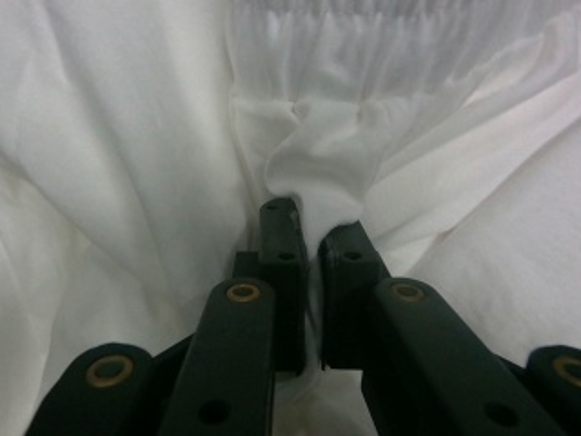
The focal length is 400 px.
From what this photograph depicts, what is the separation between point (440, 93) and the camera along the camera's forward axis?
127 mm

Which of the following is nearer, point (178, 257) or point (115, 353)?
point (115, 353)

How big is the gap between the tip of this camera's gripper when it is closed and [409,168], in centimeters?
4.2

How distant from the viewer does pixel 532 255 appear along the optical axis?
113mm

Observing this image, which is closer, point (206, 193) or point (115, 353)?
point (115, 353)

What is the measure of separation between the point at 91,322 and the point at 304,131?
0.273 ft

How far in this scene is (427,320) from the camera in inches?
2.58

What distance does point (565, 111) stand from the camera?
134 millimetres

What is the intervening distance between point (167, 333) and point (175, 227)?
3.1 cm

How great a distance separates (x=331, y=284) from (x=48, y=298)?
0.101 meters

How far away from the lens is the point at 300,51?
0.126 metres

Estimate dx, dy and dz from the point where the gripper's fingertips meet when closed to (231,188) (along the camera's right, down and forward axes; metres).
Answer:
(-0.020, -0.017, 0.004)

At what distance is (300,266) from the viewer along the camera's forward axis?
0.080 m

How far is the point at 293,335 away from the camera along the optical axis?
0.263 feet

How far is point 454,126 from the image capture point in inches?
5.01

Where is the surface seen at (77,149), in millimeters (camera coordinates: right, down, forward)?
(-67, -21, 119)

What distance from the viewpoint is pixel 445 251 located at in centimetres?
11.8

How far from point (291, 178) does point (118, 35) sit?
0.077m

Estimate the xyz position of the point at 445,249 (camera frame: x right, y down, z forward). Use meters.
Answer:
(0.045, 0.009, 0.119)

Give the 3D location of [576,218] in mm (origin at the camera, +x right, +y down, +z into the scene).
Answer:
(82, 0, 117)

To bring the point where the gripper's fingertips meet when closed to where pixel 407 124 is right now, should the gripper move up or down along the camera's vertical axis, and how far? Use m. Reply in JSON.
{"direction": "up", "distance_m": 0.036}

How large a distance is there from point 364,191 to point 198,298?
5.5 centimetres

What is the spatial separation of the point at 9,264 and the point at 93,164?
0.045 metres

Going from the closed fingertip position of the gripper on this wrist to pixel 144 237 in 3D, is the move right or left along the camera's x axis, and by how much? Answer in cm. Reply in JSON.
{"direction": "left", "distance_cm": 4.7}
